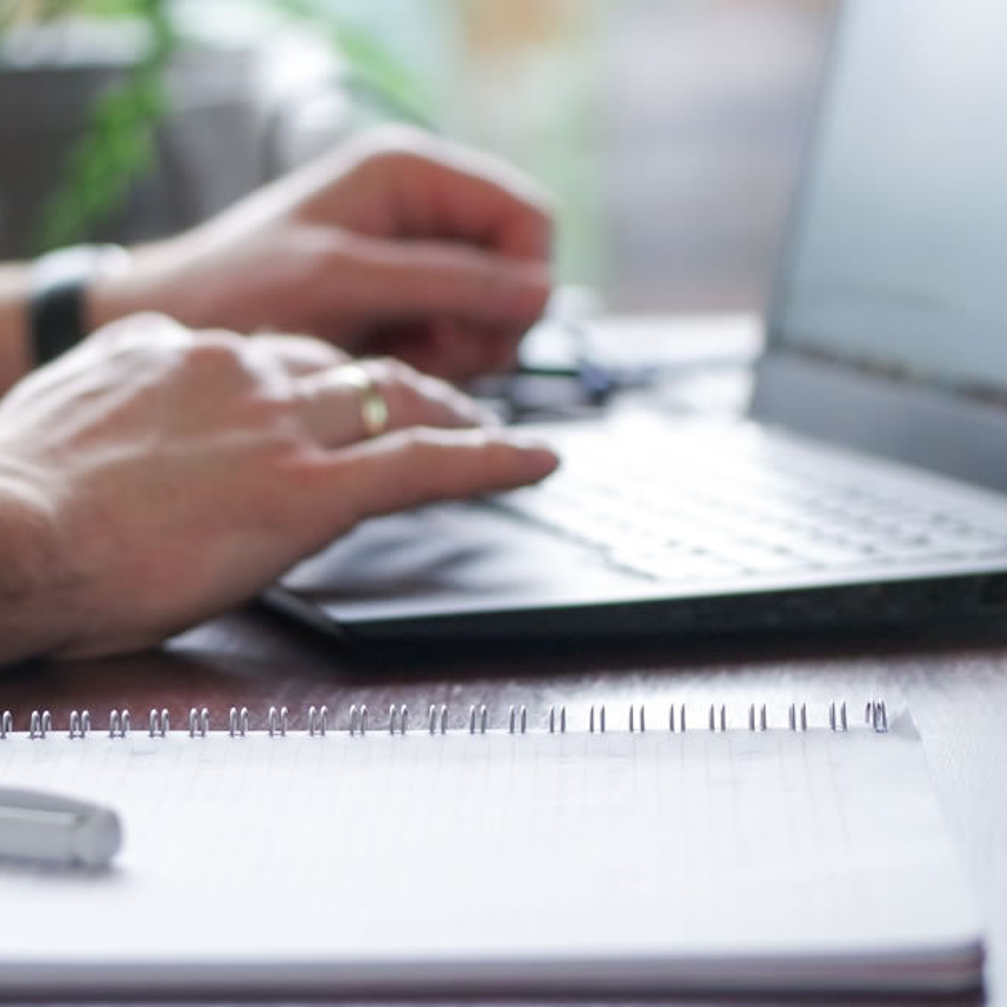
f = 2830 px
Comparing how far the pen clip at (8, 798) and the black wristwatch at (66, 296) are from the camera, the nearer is the pen clip.
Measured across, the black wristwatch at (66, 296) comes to 0.8 in.
